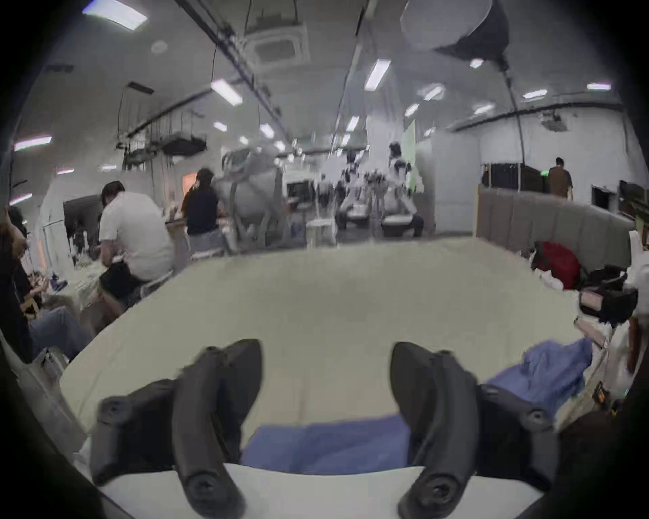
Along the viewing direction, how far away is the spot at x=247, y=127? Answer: 5.87 m
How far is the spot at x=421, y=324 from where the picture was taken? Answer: 0.43 m
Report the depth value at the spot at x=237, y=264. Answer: 1.00 m
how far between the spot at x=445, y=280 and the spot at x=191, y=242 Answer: 1.78 m
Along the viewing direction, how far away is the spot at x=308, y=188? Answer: 6.98 m
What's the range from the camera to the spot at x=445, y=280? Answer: 0.62 m
